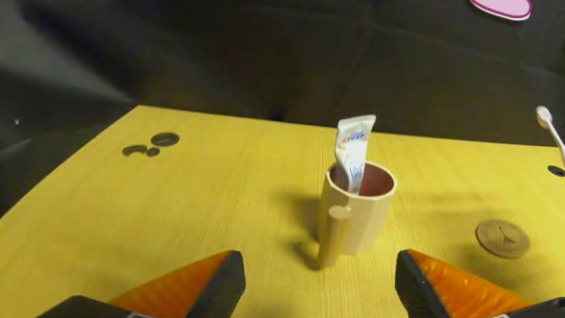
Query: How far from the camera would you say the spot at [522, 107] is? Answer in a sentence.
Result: It's roughly 50.9 centimetres from the lens.
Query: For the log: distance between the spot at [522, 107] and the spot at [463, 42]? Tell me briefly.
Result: approx 24.8 centimetres
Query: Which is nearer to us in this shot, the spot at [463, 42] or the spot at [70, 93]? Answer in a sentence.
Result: It's the spot at [463, 42].
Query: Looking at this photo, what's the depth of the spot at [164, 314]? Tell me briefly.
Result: 9.1 centimetres.
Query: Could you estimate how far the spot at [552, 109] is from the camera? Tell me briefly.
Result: Around 50.0 centimetres.
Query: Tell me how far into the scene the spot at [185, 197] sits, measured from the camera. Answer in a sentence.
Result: It's about 39.0 centimetres away.
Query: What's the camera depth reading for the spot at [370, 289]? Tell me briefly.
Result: 28.3 centimetres, roughly.
